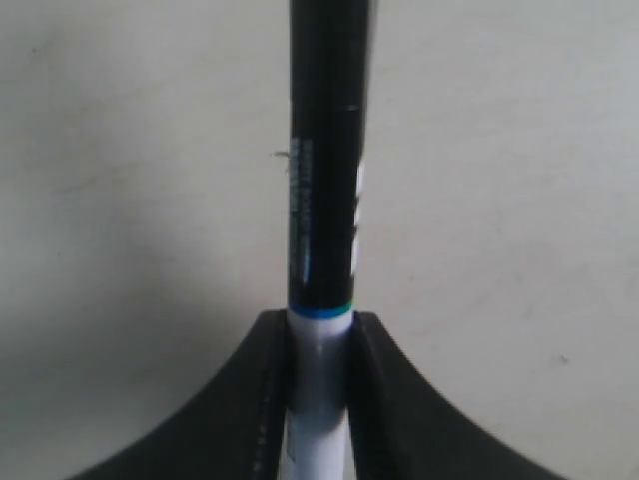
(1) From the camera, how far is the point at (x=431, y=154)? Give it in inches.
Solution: I'd say 5.4 inches.
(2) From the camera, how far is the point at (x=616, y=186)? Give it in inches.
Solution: I'd say 5.8 inches.
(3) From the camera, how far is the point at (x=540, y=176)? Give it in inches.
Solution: I'd say 5.6 inches.
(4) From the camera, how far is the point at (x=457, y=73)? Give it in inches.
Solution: I'd say 5.3 inches.
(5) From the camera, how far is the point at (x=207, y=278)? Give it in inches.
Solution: I'd say 5.4 inches.
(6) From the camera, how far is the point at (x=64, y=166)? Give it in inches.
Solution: I'd say 5.0 inches.
